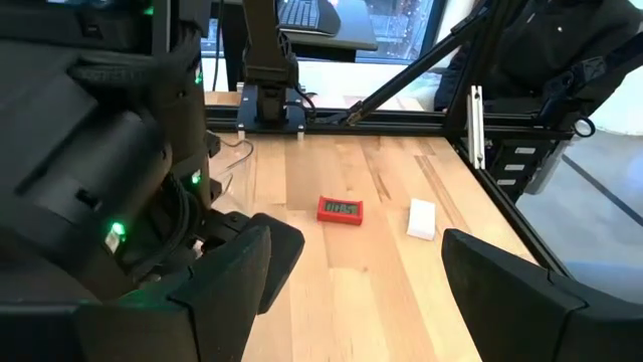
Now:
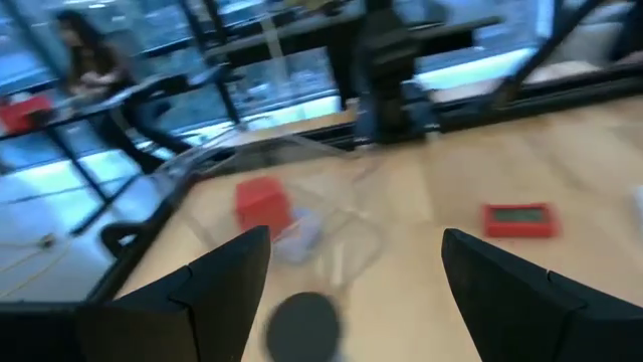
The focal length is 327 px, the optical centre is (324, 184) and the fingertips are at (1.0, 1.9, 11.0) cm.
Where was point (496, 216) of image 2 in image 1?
[327, 206]
